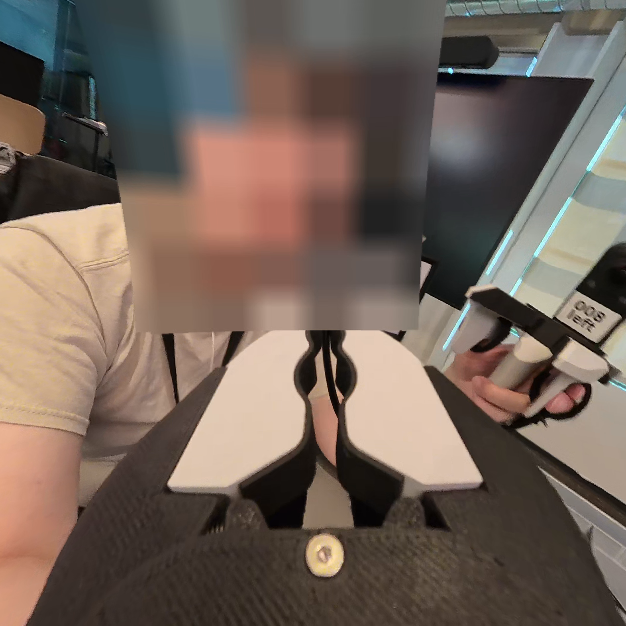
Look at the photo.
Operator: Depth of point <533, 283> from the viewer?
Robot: Around 253.3cm
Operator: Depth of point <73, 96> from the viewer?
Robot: Around 428.7cm
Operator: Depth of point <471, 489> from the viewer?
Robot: Around 6.0cm
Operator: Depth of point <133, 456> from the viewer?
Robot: Around 7.0cm
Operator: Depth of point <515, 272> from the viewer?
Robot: Around 259.4cm
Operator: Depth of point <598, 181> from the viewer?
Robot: Around 230.0cm
